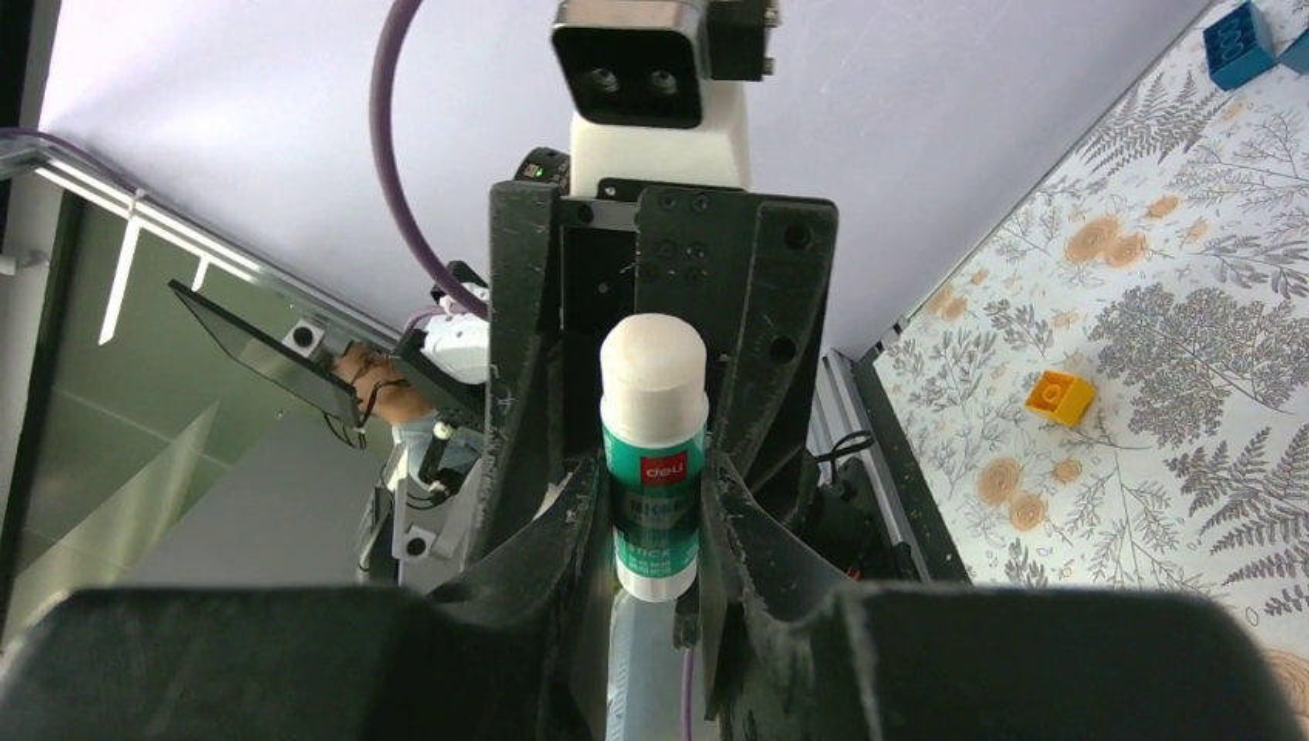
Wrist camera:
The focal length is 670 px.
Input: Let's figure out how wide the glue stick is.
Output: Something like 0.017 meters.
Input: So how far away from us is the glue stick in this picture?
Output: 0.108 meters.
